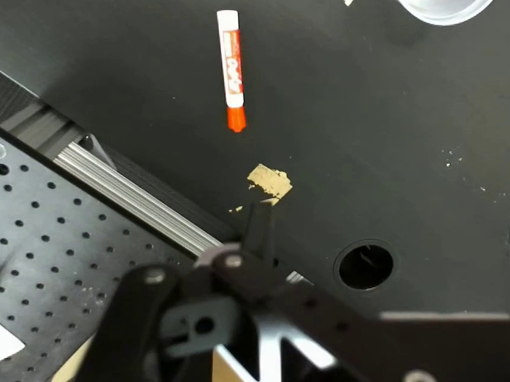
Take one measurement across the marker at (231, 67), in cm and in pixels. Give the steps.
Actual size: about 12.4 cm
Edge pixels: (227, 10), (236, 132)
Size in pixels = sqrt((236 - 227)^2 + (132 - 10)^2) = 122 px
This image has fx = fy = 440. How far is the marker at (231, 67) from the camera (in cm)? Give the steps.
Distance from the camera = focal length * actual size / size in pixels = 440 * 12.4 / 122 = 44.7 cm
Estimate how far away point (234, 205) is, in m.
0.521
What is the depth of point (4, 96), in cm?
106.1
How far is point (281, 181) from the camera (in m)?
0.518
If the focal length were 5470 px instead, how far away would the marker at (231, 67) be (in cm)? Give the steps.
Distance from the camera = focal length * actual size / size in pixels = 5470 * 12.4 / 122 = 556.0 cm
